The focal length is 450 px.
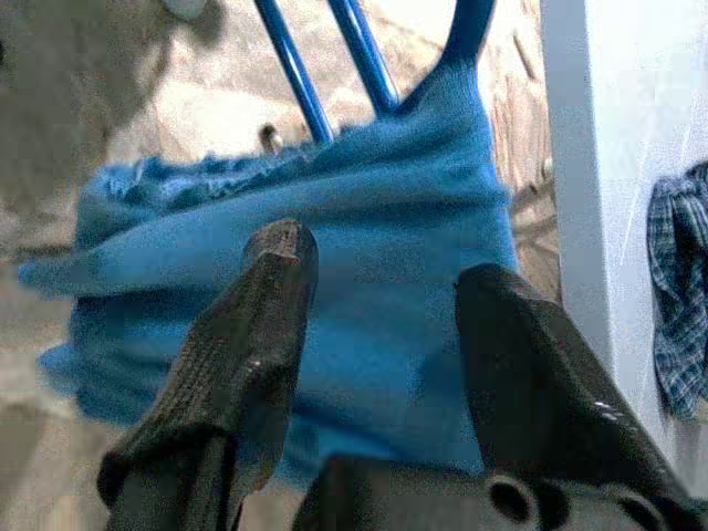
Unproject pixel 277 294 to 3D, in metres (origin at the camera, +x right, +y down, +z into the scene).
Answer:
(-0.012, 0.005, 0.071)

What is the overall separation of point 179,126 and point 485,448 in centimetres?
91.4

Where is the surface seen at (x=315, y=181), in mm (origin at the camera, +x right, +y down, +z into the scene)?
(-11, -24, 131)

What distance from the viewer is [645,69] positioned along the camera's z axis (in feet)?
1.57

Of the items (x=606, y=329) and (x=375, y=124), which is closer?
(x=375, y=124)

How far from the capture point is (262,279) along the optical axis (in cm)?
7.3

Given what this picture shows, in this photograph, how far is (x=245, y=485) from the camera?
2.36 inches

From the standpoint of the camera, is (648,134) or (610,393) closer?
(610,393)

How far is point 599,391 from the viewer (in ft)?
0.20

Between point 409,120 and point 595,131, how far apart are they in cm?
34.1

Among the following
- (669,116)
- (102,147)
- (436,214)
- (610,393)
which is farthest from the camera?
(102,147)

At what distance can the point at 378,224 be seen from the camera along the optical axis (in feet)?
0.39

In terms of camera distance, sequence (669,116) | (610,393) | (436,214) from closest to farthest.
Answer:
(610,393)
(436,214)
(669,116)

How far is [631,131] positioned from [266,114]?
74.4 cm

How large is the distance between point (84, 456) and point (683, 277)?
0.93 metres

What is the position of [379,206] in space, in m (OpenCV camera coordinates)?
(0.008, -0.015, 0.119)

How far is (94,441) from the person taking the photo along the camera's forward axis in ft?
2.58

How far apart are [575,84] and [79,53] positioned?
2.557 feet

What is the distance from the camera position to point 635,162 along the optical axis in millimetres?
454

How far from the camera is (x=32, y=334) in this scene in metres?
0.73

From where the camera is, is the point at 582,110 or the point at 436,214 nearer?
the point at 436,214

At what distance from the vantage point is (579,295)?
1.316 feet

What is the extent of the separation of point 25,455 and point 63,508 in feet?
0.39
